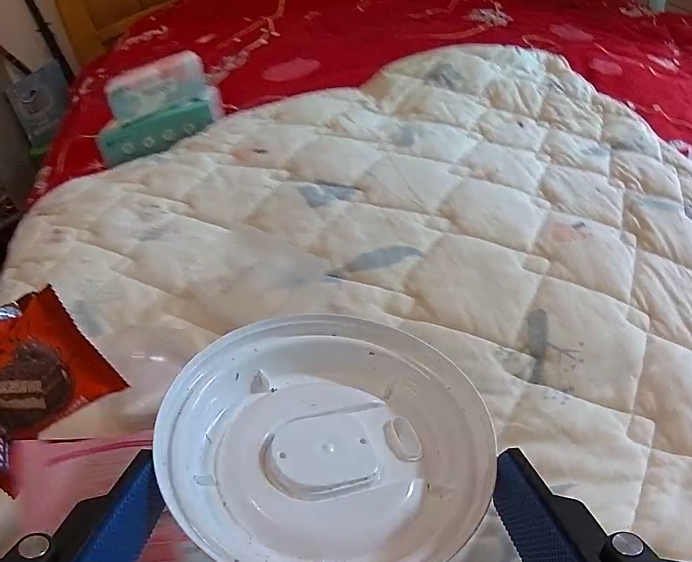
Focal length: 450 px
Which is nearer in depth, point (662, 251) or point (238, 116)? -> That's point (662, 251).
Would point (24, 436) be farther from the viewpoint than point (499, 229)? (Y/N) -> N
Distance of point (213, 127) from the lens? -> Estimated at 0.483 m.
